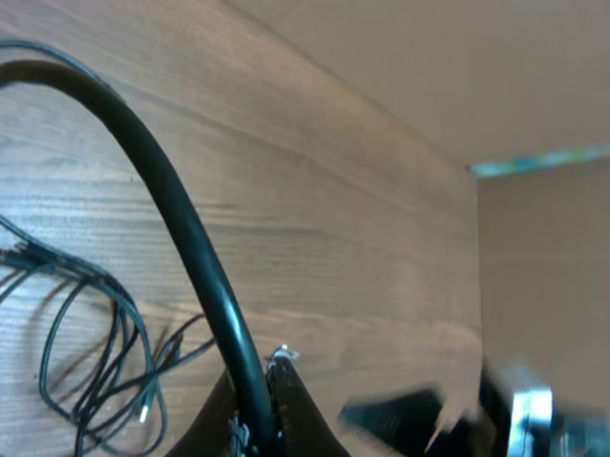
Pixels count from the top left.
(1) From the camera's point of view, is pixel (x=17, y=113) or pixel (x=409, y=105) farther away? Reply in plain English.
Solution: Pixel (x=409, y=105) sits farther back.
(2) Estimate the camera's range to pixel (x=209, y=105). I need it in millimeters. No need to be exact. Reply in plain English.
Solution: The camera is 471 millimetres from pixel (x=209, y=105).
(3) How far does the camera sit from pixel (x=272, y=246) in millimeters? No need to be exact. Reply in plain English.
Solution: That's 526 millimetres.
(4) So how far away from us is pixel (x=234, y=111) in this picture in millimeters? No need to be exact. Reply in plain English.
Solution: About 501 millimetres from the camera.
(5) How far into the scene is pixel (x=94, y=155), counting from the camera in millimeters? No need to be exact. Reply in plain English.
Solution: It's about 365 millimetres away.
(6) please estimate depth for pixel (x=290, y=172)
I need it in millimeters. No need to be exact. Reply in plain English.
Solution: 565 millimetres, roughly.
